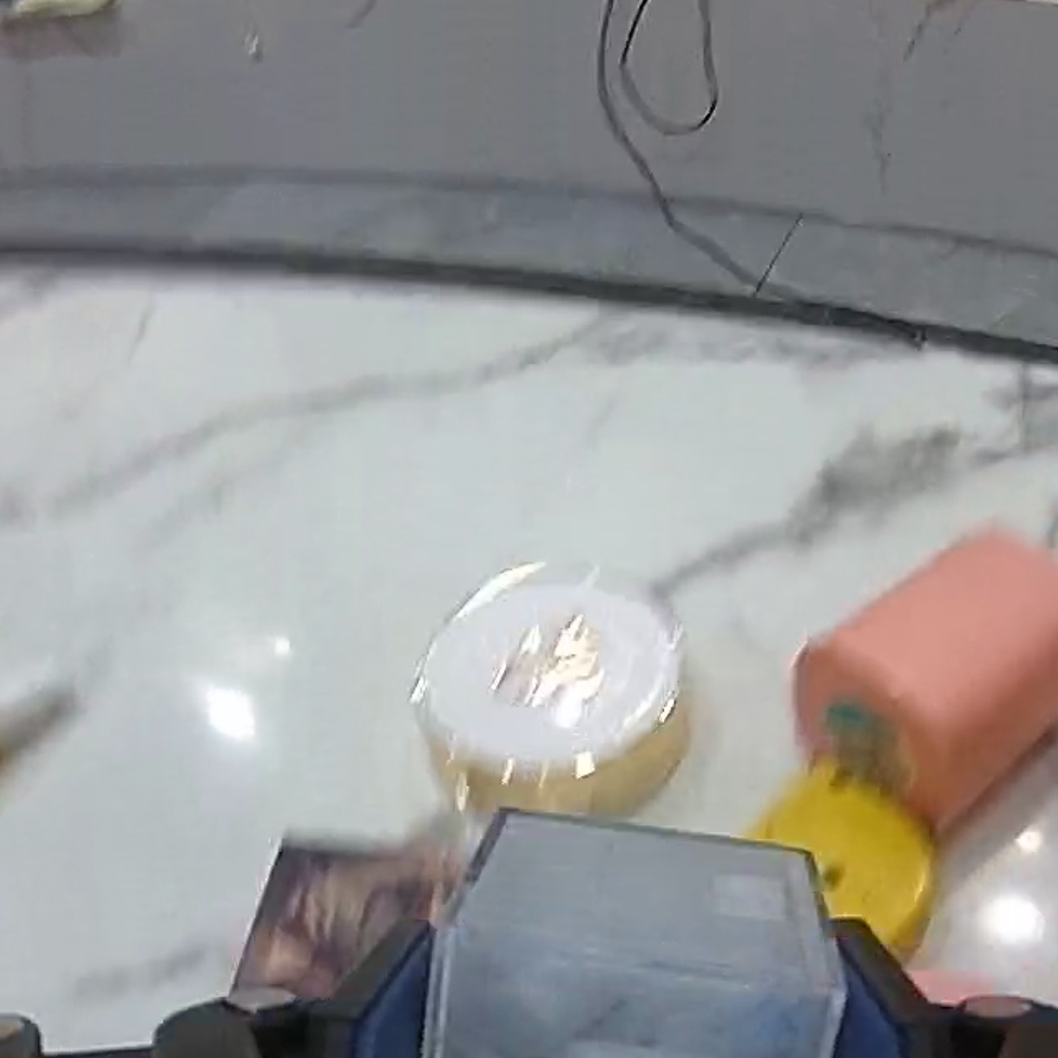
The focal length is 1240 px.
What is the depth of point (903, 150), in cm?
128.8
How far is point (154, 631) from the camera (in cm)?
40.8
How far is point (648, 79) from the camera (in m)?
1.33
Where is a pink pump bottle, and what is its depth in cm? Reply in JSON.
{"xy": [958, 673], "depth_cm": 29.5}
